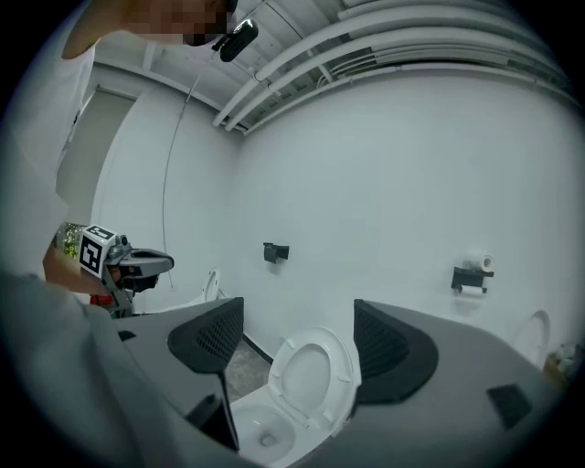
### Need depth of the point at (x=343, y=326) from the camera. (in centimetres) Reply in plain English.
The estimated depth of the point at (x=343, y=326) from the camera is 67.9 centimetres.

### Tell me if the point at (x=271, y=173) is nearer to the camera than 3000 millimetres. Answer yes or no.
yes

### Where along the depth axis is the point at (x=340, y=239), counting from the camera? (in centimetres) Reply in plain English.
The z-distance from the camera to the point at (x=340, y=239) is 77.3 centimetres.

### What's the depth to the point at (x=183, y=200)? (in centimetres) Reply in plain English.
The range from the camera to the point at (x=183, y=200) is 133.7 centimetres.

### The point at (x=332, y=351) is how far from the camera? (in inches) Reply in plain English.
The point at (x=332, y=351) is at a depth of 15.8 inches.

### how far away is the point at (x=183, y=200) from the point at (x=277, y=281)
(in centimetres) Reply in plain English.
The point at (x=277, y=281) and the point at (x=183, y=200) are 142.3 centimetres apart.

